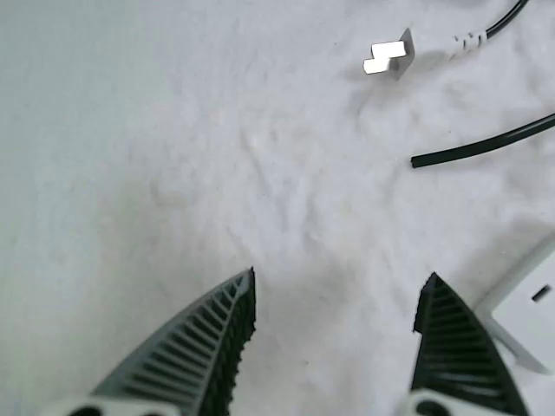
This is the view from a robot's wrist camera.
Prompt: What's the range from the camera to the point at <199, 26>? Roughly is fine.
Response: Approximately 197 millimeters.

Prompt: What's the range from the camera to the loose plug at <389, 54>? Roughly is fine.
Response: Approximately 152 millimeters.

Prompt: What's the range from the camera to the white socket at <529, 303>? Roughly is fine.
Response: Approximately 131 millimeters.

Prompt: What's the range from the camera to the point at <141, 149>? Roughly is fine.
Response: Approximately 190 millimeters.

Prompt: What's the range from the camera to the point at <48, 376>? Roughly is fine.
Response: Approximately 176 millimeters.

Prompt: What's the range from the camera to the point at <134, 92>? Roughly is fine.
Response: Approximately 199 millimeters.

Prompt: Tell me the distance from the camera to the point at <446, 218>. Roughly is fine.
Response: The point at <446, 218> sits about 148 millimeters away.

